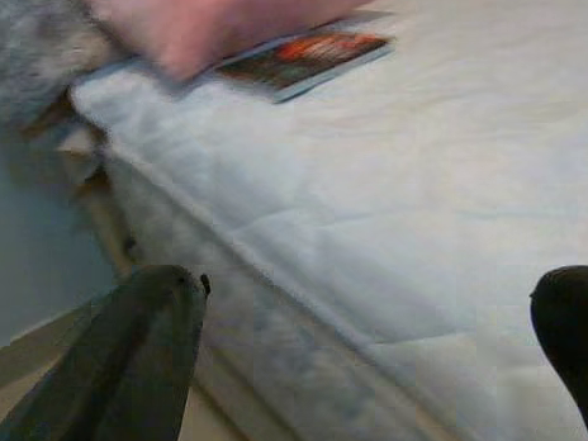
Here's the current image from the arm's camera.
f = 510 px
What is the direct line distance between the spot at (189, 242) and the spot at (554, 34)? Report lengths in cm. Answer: 49.3 centimeters.
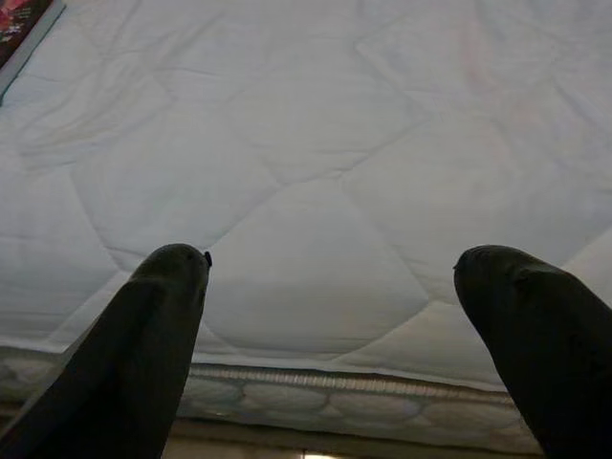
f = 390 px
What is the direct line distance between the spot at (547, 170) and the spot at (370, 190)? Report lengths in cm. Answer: 10.0 centimeters.
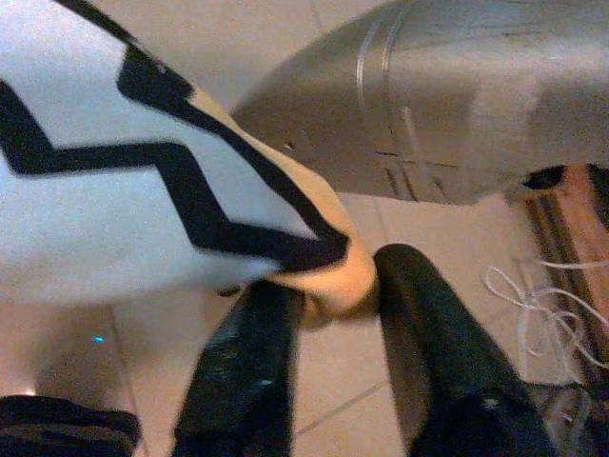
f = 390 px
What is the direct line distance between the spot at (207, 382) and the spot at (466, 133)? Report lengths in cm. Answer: 13.1 centimeters.
